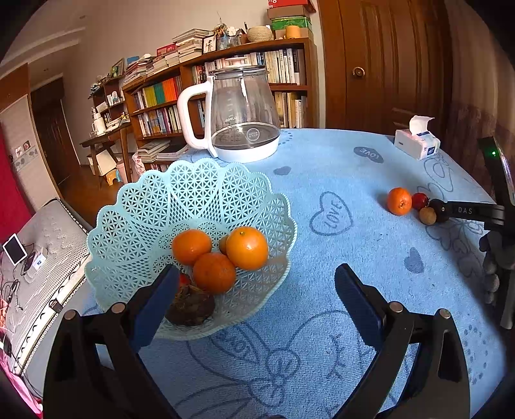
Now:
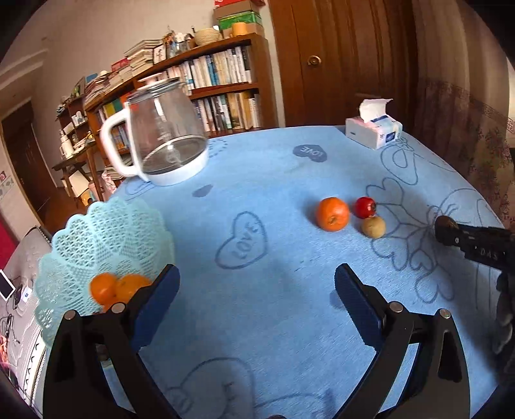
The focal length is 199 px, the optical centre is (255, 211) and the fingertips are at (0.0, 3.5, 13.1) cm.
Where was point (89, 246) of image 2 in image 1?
[162, 204]
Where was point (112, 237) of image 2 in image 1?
[192, 199]
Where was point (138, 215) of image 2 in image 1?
[232, 178]
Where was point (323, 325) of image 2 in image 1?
[403, 282]
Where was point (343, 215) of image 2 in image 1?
[408, 202]
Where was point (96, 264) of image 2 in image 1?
[167, 225]
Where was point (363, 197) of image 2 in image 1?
[418, 193]
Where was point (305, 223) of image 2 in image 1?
[377, 207]
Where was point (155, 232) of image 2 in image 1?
[255, 196]
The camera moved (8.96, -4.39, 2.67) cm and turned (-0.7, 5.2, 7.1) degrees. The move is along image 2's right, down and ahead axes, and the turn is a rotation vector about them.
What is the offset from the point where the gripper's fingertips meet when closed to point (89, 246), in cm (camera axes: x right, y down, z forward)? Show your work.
In image 1: (162, 204)
Lens distortion: too large to triangulate
Depth by eye ≈ 20.5 cm
Right of the camera ≈ -23.5 cm
Down from the camera ≈ 4.9 cm
From the fingertips = (right, down, depth) - fingertips = (-23.5, 4.9, 20.5) - (0.0, 3.5, 13.1) = (-23.5, 1.4, 7.4) cm
Between the fingers? no
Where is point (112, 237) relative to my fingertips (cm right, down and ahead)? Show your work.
In image 1: (192, 199)
Lens distortion: too large to triangulate
Depth by eye ≈ 22.0 cm
Right of the camera ≈ -19.8 cm
Down from the camera ≈ 3.6 cm
From the fingertips = (right, down, depth) - fingertips = (-19.8, 3.6, 22.0) - (0.0, 3.5, 13.1) = (-19.8, 0.1, 8.9) cm
Between the fingers? no
